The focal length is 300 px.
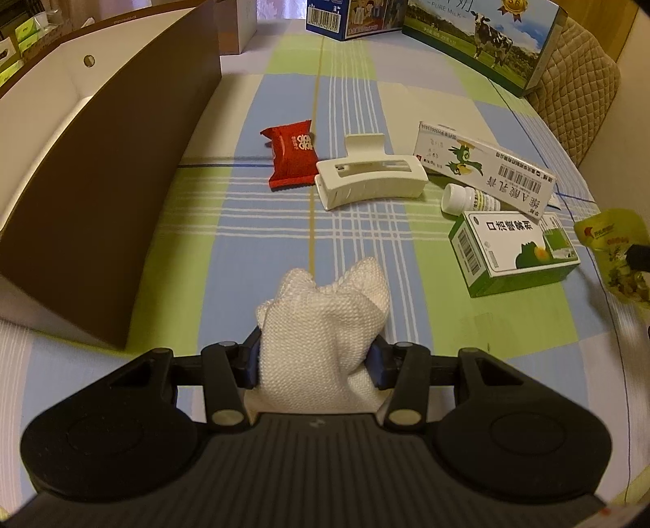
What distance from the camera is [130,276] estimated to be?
0.170 m

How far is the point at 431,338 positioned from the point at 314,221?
0.115m

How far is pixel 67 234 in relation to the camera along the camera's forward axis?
0.103m

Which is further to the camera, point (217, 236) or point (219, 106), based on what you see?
point (219, 106)

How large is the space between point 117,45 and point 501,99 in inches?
21.96

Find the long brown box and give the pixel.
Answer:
[101, 178]

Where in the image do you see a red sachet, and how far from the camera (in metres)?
(291, 156), 0.230 metres

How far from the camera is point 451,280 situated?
201 millimetres

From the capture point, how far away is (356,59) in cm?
37.2

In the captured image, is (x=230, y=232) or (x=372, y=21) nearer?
(x=230, y=232)

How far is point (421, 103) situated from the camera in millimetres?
321

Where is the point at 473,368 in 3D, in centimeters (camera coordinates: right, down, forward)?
(4.7, 3.3, 7.7)

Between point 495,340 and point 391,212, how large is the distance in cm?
12.5

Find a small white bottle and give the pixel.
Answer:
[466, 199]

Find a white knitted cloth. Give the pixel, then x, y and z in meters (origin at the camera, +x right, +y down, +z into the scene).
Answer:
[320, 325], at (0.001, 0.025, 0.110)

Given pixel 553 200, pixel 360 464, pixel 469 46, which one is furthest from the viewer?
pixel 469 46

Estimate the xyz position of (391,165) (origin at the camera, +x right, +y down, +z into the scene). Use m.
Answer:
(0.059, -0.073, 0.229)

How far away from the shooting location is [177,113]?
215mm

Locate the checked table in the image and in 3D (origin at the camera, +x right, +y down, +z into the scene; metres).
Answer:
[252, 252], at (-0.044, -0.003, 0.202)

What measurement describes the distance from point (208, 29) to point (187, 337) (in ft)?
0.973

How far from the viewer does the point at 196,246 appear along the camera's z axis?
7.94 inches

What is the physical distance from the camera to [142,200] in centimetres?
18.0
